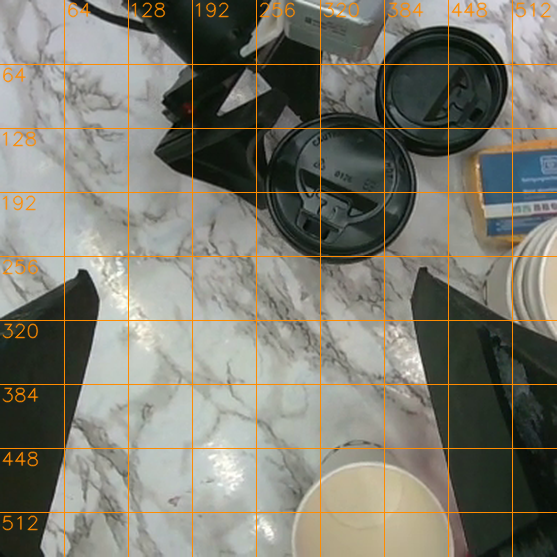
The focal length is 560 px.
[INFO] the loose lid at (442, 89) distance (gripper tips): 318mm
